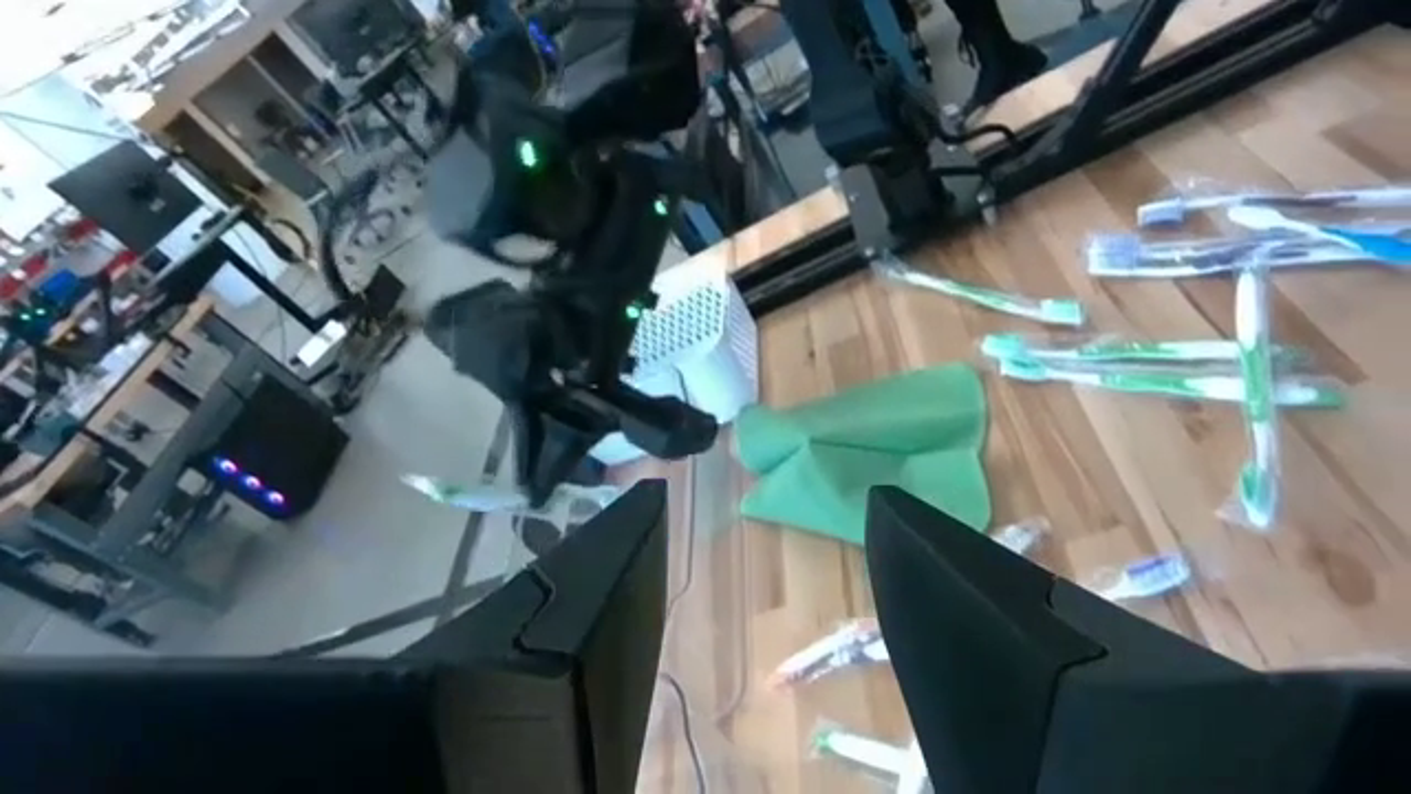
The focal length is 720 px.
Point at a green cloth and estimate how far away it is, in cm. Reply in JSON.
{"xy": [889, 433], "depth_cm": 51.6}
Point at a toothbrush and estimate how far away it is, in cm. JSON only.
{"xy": [1257, 217], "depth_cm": 45.5}
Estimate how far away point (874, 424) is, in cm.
52.7
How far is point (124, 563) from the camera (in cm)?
281.4
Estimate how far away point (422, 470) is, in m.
2.905
